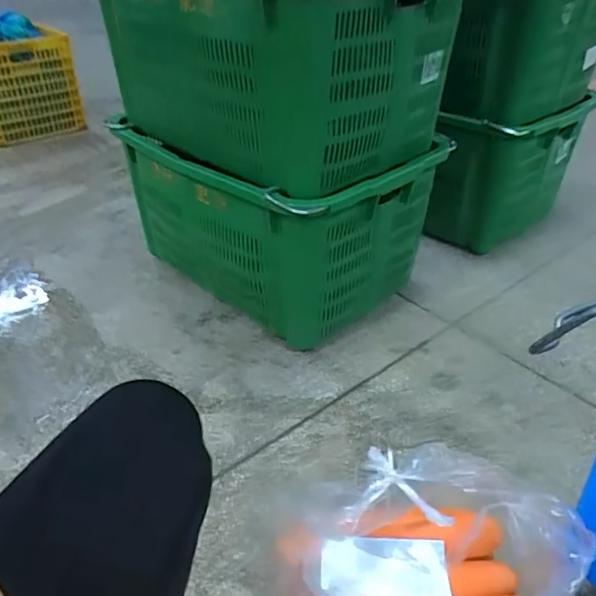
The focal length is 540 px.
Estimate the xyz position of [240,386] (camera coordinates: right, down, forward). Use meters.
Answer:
(-0.112, 0.174, 1.049)

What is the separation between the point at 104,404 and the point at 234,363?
601mm

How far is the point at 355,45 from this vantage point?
0.85 m

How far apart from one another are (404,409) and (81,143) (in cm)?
217.6

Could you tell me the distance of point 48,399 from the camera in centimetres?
104.7

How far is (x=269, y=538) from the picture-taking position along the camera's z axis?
779 millimetres

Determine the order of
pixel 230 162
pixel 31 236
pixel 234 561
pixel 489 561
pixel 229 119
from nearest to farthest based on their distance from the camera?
1. pixel 489 561
2. pixel 234 561
3. pixel 229 119
4. pixel 230 162
5. pixel 31 236

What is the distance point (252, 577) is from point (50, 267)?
1.07 metres

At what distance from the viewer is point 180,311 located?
1280 mm

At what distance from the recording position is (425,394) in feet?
3.36

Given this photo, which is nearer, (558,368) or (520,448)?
(520,448)

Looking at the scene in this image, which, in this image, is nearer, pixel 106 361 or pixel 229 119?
pixel 229 119

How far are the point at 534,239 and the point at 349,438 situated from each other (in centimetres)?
85.4

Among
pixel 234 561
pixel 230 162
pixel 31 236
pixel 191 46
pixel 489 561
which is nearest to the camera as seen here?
pixel 489 561

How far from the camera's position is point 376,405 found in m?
1.01

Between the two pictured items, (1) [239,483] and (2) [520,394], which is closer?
(1) [239,483]

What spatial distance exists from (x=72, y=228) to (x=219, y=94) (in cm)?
101.2

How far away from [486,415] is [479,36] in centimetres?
74.5

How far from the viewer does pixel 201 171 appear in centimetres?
104.9

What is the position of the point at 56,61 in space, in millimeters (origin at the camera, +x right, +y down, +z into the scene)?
(-1119, -1097, 2481)

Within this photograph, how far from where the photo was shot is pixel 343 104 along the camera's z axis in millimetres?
880

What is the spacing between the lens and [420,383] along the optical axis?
1043mm

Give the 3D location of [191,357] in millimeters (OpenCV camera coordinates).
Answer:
(-225, 127, 1137)
